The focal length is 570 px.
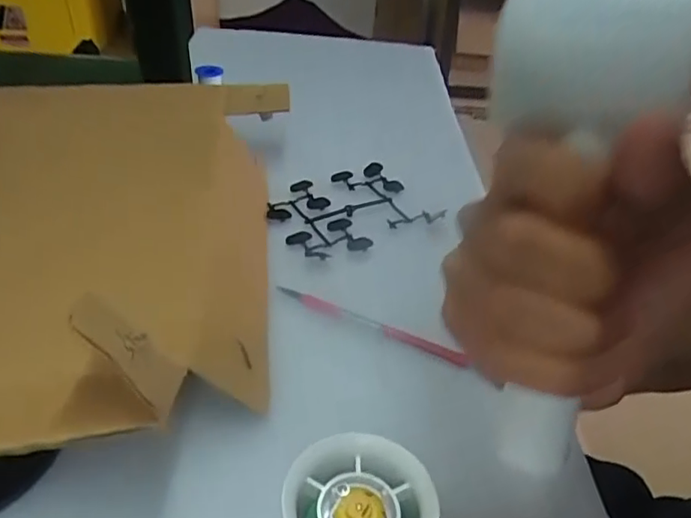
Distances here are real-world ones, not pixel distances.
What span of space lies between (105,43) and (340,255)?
88.19 inches

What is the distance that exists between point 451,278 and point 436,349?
0.490 feet

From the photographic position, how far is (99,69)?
2.866 ft

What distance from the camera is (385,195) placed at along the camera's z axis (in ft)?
1.560

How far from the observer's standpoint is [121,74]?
0.846 m

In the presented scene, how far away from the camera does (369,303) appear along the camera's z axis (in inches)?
16.02

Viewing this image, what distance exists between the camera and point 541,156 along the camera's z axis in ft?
0.567

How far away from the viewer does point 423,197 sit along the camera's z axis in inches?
25.29

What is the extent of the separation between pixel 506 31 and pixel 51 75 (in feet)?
3.170

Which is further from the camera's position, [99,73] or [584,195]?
[99,73]

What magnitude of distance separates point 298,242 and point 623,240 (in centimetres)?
27.5

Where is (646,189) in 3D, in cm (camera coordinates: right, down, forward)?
(8.3, -1.9, 15.7)

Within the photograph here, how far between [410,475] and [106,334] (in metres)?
0.143

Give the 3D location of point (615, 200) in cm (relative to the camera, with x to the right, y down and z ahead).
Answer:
(7.4, -1.6, 15.6)

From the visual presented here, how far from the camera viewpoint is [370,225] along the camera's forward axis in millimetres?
434

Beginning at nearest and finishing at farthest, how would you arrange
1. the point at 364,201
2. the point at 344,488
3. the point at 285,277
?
the point at 344,488
the point at 285,277
the point at 364,201

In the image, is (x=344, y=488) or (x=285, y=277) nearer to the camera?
(x=344, y=488)

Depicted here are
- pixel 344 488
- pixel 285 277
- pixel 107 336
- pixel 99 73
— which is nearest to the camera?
pixel 344 488

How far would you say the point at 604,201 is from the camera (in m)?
0.157

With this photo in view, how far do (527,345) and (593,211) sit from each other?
42mm

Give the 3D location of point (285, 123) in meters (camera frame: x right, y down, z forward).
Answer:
(-0.051, -0.115, 0.480)

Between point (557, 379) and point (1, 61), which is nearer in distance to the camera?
point (557, 379)

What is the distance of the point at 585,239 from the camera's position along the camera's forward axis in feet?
0.513
